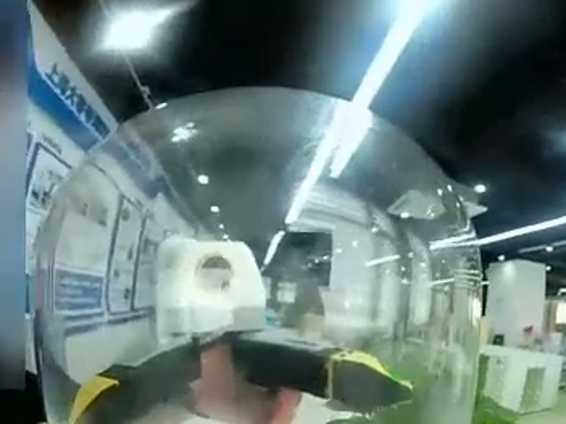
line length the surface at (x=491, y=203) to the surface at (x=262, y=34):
10.6 ft
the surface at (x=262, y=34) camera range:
7.2 ft
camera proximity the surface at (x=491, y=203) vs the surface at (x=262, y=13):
the surface at (x=262, y=13)
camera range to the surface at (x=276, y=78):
8.5 ft
